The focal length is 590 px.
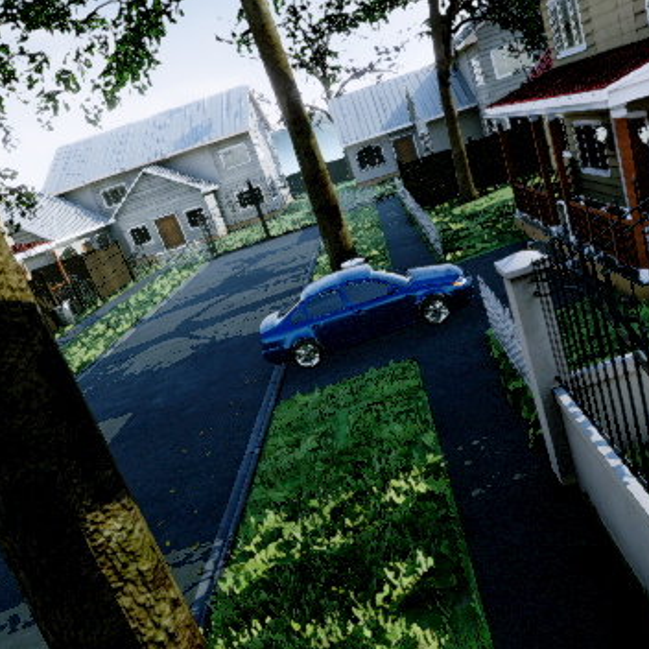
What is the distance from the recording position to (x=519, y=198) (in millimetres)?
15958

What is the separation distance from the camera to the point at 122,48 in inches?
768

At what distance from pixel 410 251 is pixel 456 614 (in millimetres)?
14620

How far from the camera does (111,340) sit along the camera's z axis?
2182 cm

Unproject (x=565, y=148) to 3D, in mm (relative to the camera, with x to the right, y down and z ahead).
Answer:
(8131, -5926, 18979)

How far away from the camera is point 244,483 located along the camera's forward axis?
8.73 m

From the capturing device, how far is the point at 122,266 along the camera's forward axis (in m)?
34.3

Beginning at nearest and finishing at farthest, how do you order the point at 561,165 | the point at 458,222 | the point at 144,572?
1. the point at 144,572
2. the point at 561,165
3. the point at 458,222

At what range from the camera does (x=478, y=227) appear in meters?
18.2

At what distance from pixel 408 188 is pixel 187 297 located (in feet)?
34.3

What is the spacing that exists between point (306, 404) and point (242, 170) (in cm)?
3426

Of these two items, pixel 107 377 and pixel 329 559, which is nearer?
pixel 329 559

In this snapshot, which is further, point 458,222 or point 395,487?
point 458,222

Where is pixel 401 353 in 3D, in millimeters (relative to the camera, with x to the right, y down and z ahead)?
(1495, 524, 11068)

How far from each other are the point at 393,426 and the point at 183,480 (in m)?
3.52

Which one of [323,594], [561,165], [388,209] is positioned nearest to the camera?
[323,594]

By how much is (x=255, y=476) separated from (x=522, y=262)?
5.36 meters

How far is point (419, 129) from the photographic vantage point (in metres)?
37.3

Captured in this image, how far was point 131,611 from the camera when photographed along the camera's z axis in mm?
2526

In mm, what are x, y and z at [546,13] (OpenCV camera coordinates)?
(5749, -7994, 14482)

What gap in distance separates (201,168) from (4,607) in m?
37.5

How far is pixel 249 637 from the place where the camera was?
5813 mm

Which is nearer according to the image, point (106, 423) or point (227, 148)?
point (106, 423)
